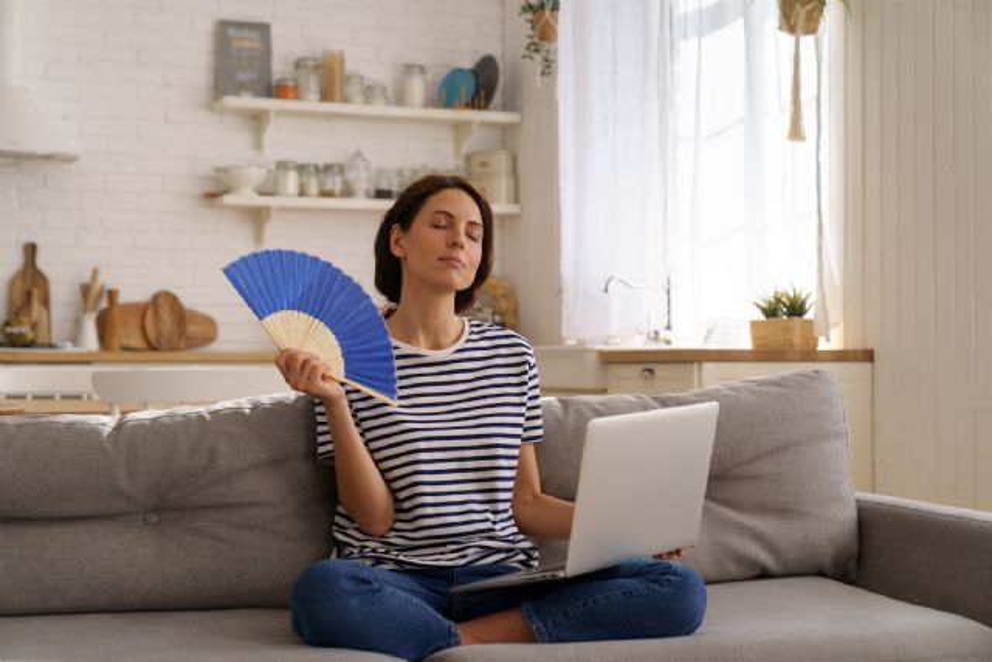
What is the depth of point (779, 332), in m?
4.227
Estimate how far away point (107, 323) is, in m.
5.945
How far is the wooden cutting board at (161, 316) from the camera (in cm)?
607.8
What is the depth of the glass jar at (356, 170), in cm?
627.3
